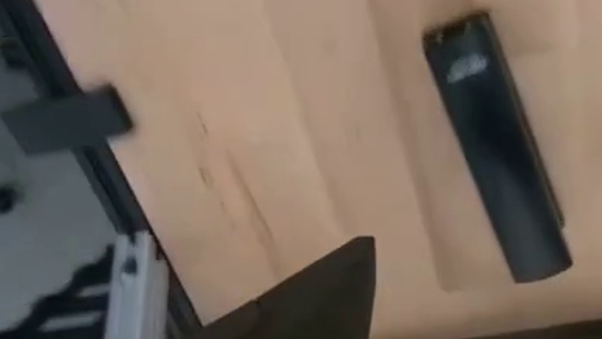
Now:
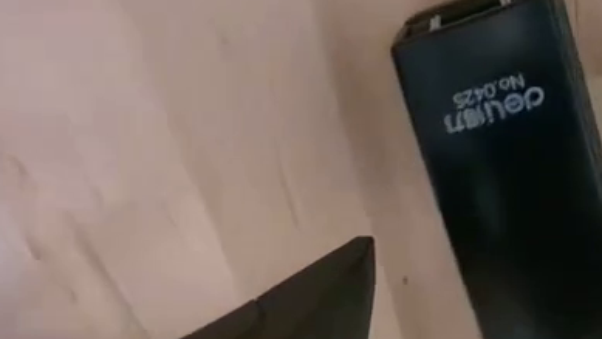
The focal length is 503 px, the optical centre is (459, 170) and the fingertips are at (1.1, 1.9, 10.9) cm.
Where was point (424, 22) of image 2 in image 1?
[435, 38]
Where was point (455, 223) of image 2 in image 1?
[457, 123]
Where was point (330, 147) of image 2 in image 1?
[379, 94]
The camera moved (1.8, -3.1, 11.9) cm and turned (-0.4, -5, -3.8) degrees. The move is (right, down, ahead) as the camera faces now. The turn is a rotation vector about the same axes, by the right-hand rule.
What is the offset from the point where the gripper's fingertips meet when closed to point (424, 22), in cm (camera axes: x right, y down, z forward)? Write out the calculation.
Same point in image 1: (435, 38)
Lens distortion: small
With the camera's turn undone = (435, 38) rotated by (0.4, 5, 3.8) degrees = (488, 34)
Parallax in x = 488 − 424 = 64 px
Pixels from centre = 488 − 459 = 29 px
Depth = (focal length × move right − pixels from centre × move ahead) ÷ parallax = (503 × 1.8 − 29 × 11.9) ÷ 64 = (905.4 − 345.1) ÷ 64 = 560.3 ÷ 64 = 8.8 cm
Right of the camera = (x − centre x) × depth ÷ focal length = (424 − 459) × 8.8 ÷ 503 = -0.6 cm
Down from the camera = (y − centre y) × depth ÷ focal length = (22 − 170) × 8.8 ÷ 503 = -2.6 cm
Offset = (right, down, depth) − fingertips = (-0.6, -2.6, 8.8) − (1.1, 1.9, 10.9) = (-1.7, -4.5, -2.1) cm
Between the fingers? no
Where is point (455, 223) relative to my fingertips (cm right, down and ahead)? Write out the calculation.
Same point in image 1: (457, 123)
Lens distortion: small
With the camera's turn undone = (457, 123) rotated by (0.4, 5, 3.8) degrees = (504, 121)
Parallax in y = 121 − 223 = -102 px
Pixels from centre = 121 − 170 = -49 px
Depth = (focal length × move down − pixels from centre × move ahead) ÷ parallax = (503 × (-3.1) − (-49) × 11.9) ÷ (-102) = (-1559.3 − (-583.1)) ÷ (-102) = -976.2 ÷ (-102) = 9.6 cm
Right of the camera = (x − centre x) × depth ÷ focal length = (455 − 459) × 9.6 ÷ 503 = -0.1 cm
Down from the camera = (y − centre y) × depth ÷ focal length = (223 − 170) × 9.6 ÷ 503 = 1.0 cm
Offset = (right, down, depth) − fingertips = (-0.1, 1.0, 9.6) − (1.1, 1.9, 10.9) = (-1.2, -0.9, -1.3) cm
Between the fingers? maybe
